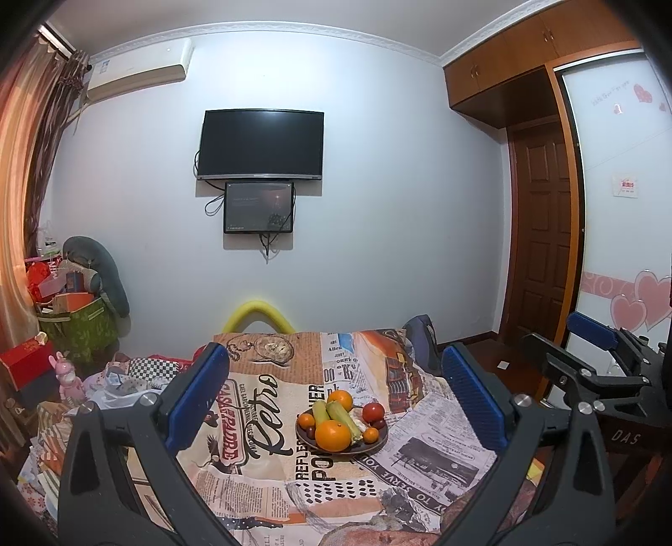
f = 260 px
The z-distance from the camera to the point at <393, 483> is 0.3 meters.
The z-distance from the camera to the point at <311, 314> is 1.6 meters.
The z-distance from the camera to the point at <122, 349> is 1.3 meters.
The z-distance from the camera to the point at <401, 276> is 1.8 meters.
The z-distance from the camera to the point at <324, 179> is 1.5 meters.
The z-distance from the camera to the point at <403, 153> is 1.6 meters.
Taking depth into account, the point at <122, 349> and the point at <324, 179> are 1.8 meters apart.
The scene depth at the point at <206, 87> is 1.2 meters.
